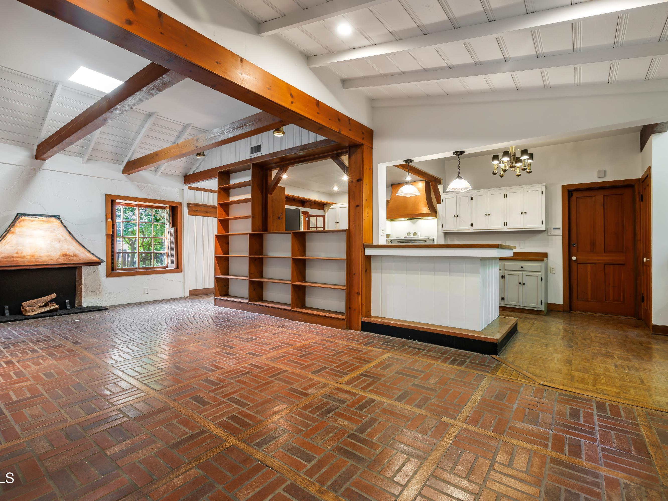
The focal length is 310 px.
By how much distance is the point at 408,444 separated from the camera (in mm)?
1893

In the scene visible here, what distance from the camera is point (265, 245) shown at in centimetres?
617

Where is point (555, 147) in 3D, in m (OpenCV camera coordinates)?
(4.35, -2.01, 6.08)

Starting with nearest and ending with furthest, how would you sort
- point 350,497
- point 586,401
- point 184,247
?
point 350,497 → point 586,401 → point 184,247

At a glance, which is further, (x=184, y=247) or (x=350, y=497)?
(x=184, y=247)

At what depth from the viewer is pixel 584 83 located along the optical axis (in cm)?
322

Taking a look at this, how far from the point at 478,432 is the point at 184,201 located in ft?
26.3

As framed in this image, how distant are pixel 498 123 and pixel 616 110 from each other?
1.07 m

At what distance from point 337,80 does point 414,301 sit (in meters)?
3.07

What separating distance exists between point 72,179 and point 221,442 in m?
6.76

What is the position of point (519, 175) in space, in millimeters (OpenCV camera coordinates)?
(3258, -1318, 5437)

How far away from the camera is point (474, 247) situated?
364 cm

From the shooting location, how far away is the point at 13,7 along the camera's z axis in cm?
329

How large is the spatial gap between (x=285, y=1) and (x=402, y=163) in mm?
2606

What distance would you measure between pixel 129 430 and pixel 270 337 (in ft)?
7.21

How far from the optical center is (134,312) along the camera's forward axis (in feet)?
19.8

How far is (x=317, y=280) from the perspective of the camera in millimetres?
5323

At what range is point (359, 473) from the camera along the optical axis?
1.65 metres

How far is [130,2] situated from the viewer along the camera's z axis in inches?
82.0

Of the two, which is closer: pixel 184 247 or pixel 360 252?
pixel 360 252

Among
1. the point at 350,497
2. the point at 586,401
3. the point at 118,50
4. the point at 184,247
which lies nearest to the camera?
the point at 350,497

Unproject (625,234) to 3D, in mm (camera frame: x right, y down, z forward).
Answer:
(5290, -283, 5585)
